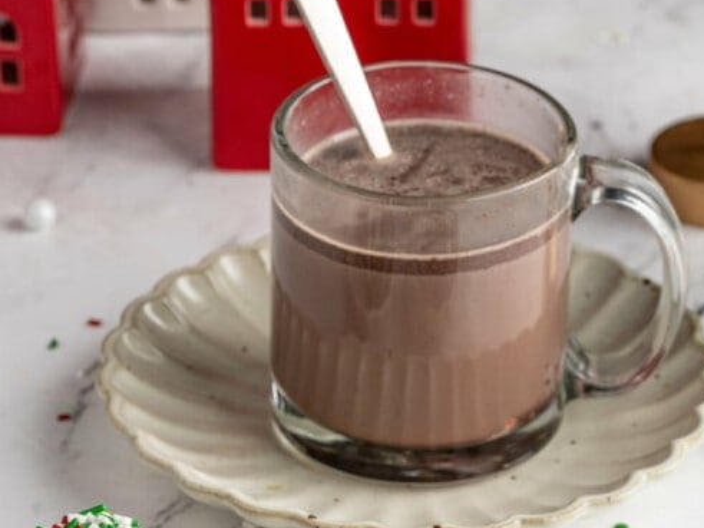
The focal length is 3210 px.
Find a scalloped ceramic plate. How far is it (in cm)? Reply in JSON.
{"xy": [274, 487], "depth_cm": 86.3}
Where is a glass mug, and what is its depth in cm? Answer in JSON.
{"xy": [442, 274], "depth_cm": 83.5}
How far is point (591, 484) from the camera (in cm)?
86.5
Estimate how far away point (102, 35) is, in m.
1.097
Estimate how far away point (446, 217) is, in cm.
82.8
